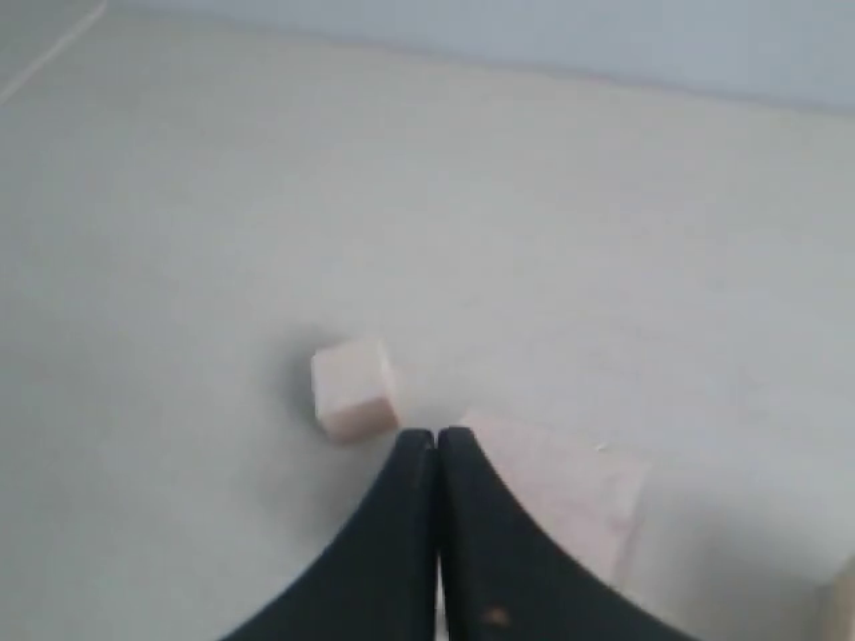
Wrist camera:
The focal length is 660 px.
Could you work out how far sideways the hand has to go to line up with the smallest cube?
left: 3.8 cm
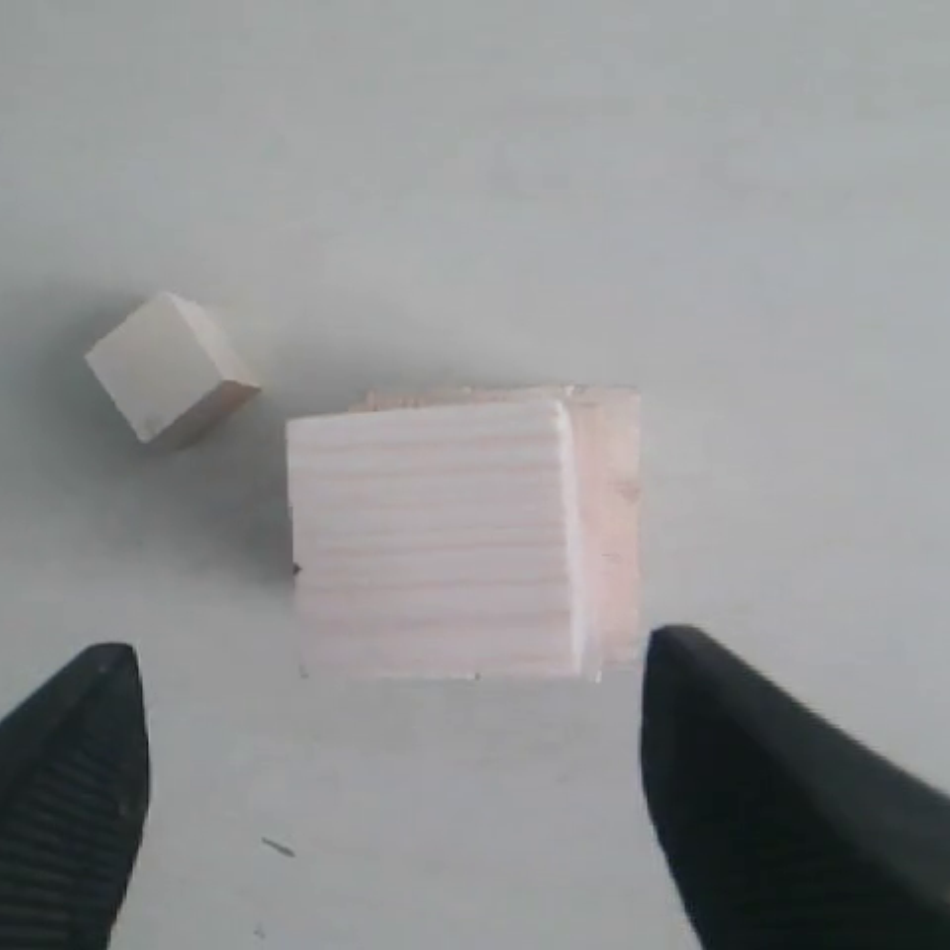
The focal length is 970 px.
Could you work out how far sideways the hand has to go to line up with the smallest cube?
left: 7.2 cm
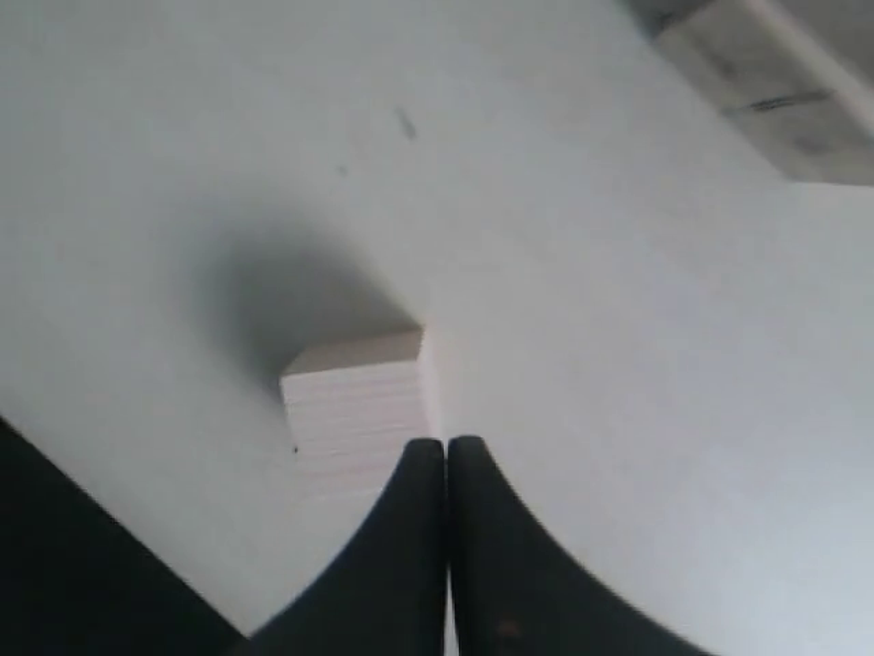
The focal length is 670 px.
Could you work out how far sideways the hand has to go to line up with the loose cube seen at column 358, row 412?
left: 2.7 cm
